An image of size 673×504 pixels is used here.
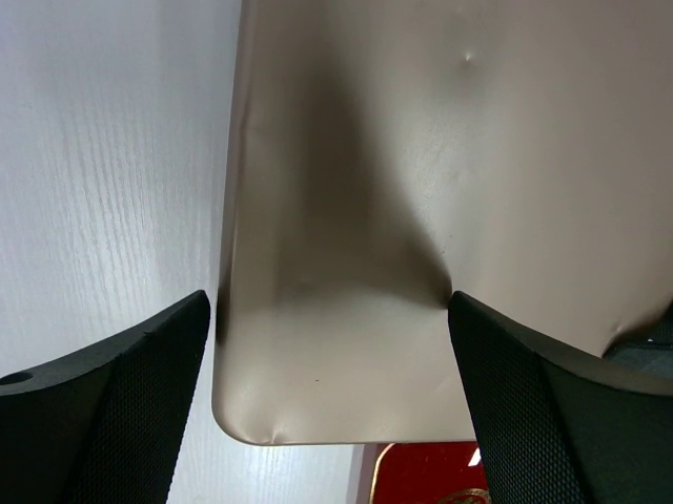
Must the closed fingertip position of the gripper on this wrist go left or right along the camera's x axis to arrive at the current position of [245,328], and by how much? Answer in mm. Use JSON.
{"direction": "left", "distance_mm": 28}

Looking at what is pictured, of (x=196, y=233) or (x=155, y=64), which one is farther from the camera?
(x=196, y=233)

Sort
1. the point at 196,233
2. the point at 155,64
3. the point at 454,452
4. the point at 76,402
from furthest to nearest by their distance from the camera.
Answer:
1. the point at 454,452
2. the point at 196,233
3. the point at 155,64
4. the point at 76,402

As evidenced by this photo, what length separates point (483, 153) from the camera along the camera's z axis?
0.426ft

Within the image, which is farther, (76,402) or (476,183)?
(476,183)

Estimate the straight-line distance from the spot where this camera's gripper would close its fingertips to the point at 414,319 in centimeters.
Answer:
3.2

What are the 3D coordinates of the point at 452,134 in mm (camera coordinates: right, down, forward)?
(35, -36, 125)

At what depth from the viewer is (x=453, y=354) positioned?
16.1cm

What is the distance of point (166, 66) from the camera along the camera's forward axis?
16.0cm

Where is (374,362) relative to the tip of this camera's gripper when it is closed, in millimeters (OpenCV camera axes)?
(17, 23, 6)

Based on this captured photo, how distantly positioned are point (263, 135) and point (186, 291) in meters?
0.114

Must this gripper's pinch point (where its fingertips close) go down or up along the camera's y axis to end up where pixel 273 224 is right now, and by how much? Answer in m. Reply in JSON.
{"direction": "up", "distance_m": 0.027}

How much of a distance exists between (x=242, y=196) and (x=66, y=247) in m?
0.113

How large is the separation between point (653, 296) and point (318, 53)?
0.162 m

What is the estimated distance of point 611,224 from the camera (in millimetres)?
151

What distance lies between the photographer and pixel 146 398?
100mm

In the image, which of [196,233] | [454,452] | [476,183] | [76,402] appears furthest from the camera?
[454,452]

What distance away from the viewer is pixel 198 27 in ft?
0.513

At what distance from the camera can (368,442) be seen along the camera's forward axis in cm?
17.4

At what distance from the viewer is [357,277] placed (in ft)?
0.455

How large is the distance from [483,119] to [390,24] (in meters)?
0.039

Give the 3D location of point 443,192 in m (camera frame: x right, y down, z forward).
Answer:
(0.034, -0.020, 0.131)

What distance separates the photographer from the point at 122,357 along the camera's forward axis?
90 mm

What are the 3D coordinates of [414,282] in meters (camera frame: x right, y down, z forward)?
(0.027, 0.010, 0.144)

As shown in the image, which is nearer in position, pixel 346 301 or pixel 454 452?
pixel 346 301

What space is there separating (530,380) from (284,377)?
0.291ft

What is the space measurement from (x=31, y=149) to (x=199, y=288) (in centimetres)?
8.9
